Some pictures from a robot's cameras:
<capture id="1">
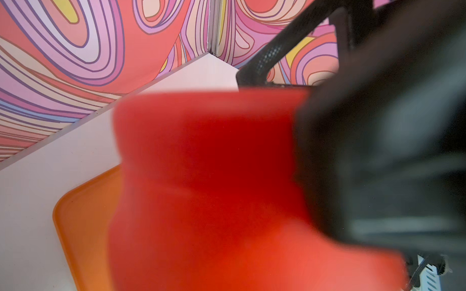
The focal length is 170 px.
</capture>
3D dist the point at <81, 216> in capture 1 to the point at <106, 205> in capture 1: 39 millimetres
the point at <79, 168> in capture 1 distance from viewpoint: 356 millimetres
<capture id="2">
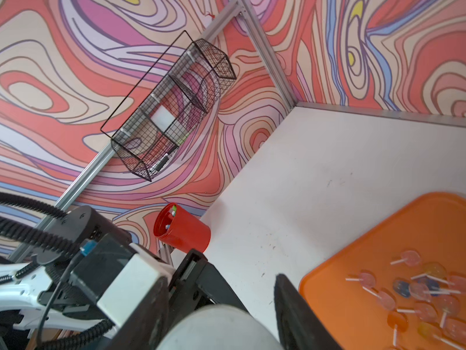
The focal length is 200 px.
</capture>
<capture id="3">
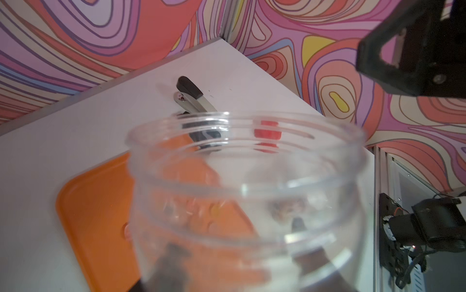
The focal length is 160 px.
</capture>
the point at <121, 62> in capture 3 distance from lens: 412 millimetres
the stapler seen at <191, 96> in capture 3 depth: 384 millimetres
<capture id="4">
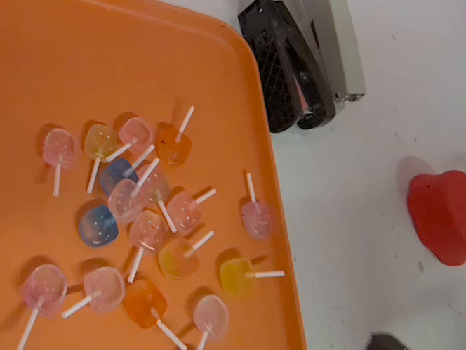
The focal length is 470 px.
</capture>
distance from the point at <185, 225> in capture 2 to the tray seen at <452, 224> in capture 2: 556 millimetres
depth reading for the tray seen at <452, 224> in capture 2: 327 millimetres
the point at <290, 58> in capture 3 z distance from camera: 621 millimetres
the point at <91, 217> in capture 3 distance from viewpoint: 251 millimetres
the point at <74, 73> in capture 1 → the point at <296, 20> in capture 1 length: 510 millimetres
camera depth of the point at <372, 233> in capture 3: 414 millimetres
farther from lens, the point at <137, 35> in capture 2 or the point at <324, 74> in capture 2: the point at <324, 74> in capture 2
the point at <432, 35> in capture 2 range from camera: 366 millimetres
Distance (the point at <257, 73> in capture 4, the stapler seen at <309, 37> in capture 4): 72 millimetres
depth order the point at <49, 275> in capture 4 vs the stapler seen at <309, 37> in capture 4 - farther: the stapler seen at <309, 37> in capture 4
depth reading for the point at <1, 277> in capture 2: 260 millimetres
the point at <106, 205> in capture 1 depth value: 325 millimetres
